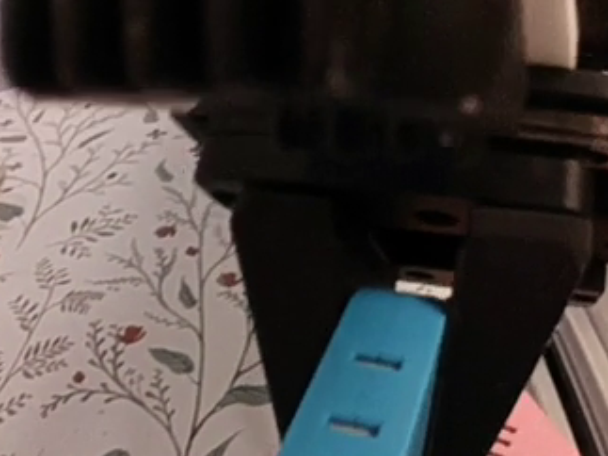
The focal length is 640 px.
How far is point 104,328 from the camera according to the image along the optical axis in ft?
0.913

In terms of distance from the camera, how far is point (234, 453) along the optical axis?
0.223 m

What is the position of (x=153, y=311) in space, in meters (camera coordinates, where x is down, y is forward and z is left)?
(0.038, 0.289, 0.070)

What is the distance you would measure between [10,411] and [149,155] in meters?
0.221

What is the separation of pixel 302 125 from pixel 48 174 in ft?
1.104

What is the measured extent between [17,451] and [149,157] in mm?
237

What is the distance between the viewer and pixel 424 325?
0.097 meters

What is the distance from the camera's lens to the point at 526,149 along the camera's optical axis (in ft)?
0.335

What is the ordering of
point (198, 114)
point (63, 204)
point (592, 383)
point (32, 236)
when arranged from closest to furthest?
point (198, 114) < point (592, 383) < point (32, 236) < point (63, 204)

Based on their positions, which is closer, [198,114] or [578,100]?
[578,100]

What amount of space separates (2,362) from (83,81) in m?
0.260

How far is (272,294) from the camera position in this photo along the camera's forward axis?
109 millimetres

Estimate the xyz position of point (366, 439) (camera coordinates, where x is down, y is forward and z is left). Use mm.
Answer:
(27, 80, -8)

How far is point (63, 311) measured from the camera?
0.289 meters

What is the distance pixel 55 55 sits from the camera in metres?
0.038

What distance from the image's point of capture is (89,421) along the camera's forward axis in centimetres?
23.5

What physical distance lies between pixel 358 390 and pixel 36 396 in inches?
7.92

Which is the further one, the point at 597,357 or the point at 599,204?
the point at 597,357

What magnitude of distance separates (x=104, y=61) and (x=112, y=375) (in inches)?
9.36

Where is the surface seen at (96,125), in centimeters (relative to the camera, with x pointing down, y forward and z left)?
(-7.9, 46.5, 15.6)

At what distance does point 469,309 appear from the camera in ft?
0.321

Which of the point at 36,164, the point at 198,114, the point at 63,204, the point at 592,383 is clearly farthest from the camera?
the point at 36,164
